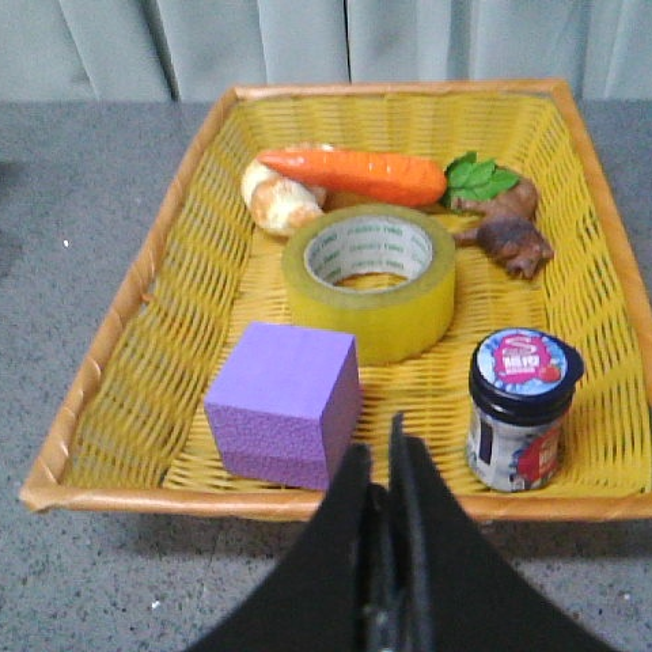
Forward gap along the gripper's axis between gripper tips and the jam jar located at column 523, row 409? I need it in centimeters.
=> Approx. 16.0 cm.
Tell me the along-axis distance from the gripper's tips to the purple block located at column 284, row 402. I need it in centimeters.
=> 18.0 cm ahead.
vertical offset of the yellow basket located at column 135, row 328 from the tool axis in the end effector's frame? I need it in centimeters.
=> Shift 7.3 cm down.
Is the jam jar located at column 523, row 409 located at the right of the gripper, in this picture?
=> Yes
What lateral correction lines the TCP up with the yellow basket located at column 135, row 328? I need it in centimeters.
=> Close to 14.1 cm to the left.
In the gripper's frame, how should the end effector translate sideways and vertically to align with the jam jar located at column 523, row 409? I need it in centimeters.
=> The in-plane displacement from the gripper axis to the jam jar located at column 523, row 409 amounts to 6.1 cm to the right and 7.2 cm down.
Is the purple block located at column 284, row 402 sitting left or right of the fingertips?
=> Easy: left.
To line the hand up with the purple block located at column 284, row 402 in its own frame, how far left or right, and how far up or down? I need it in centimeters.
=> Shift 4.6 cm to the left and 8.0 cm down.
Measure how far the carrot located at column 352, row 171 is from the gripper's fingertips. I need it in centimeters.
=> The carrot located at column 352, row 171 is 39.2 cm away.
